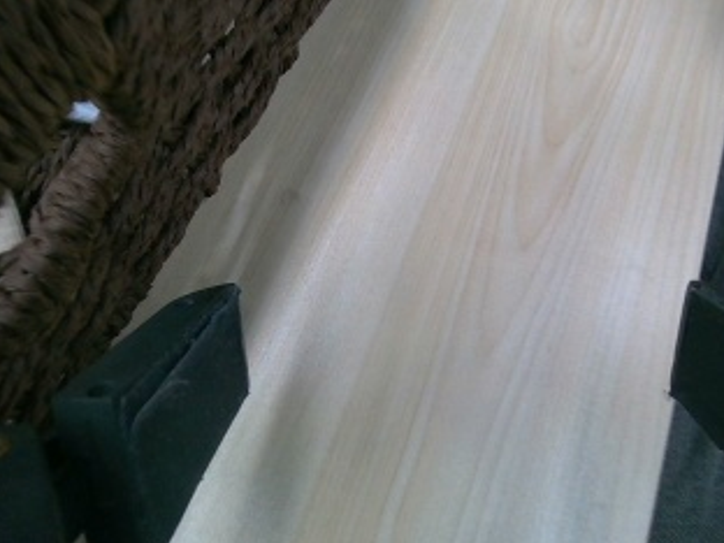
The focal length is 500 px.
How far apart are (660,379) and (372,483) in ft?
0.34

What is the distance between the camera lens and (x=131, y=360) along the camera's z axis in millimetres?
70

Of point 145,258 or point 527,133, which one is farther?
point 527,133

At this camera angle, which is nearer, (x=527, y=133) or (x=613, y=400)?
(x=613, y=400)

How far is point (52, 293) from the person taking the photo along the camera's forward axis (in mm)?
98

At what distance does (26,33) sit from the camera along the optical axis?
0.06 meters

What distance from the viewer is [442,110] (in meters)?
0.18

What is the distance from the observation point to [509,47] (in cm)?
19.1

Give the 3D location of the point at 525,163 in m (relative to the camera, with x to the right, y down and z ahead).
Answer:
(0.060, -0.039, 0.179)

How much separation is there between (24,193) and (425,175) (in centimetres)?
11.9

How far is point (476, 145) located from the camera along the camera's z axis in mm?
178

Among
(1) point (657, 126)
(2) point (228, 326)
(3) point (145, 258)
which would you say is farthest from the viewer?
(1) point (657, 126)

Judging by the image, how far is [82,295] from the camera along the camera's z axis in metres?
0.12

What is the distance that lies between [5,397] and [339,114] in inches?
4.80

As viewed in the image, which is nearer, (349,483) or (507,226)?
(349,483)

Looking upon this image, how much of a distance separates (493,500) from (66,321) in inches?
4.87

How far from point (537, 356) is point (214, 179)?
0.12 m

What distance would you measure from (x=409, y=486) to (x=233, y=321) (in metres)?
0.09

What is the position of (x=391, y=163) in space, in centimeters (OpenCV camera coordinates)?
(1.0, -3.7, 17.2)

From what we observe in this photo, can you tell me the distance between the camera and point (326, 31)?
0.594 ft

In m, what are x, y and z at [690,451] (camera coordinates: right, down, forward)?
(0.160, 0.088, 0.229)

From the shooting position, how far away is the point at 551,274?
169 mm

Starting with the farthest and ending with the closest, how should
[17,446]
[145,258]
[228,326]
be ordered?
[145,258], [228,326], [17,446]
